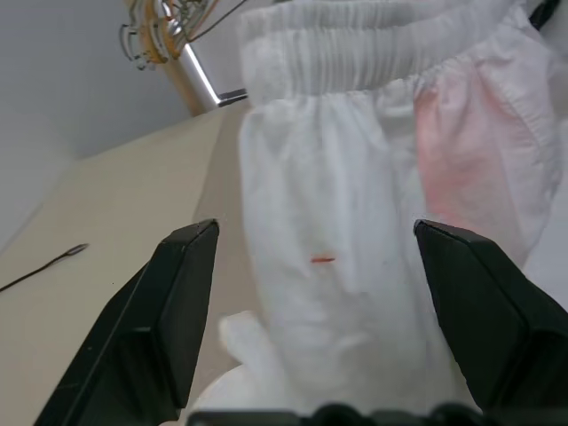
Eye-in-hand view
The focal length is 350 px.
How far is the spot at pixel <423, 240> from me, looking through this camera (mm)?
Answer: Depth: 99 mm.
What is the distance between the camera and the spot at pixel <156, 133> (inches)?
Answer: I'd say 31.5 in.
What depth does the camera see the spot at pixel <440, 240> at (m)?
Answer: The spot at pixel <440, 240> sits about 0.090 m away.
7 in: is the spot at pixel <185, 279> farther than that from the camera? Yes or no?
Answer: no
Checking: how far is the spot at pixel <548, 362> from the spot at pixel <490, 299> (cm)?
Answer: Just about 1.4 cm.
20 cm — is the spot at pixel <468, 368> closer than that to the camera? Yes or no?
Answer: yes
